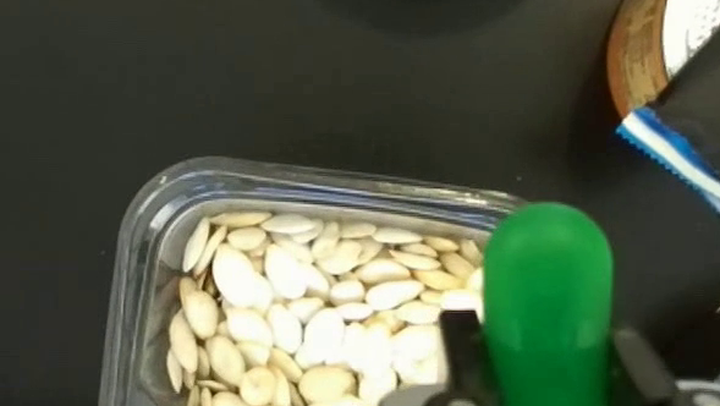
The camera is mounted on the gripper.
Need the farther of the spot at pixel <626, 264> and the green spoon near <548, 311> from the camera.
The spot at pixel <626, 264>
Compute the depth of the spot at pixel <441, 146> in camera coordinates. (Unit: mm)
336 mm
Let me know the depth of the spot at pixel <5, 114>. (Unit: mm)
332 mm
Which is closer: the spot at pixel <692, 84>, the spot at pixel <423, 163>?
The spot at pixel <692, 84>
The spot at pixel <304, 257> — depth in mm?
300 mm
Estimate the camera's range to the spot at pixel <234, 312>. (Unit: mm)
299 mm
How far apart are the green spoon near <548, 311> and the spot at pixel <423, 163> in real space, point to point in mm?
193 mm
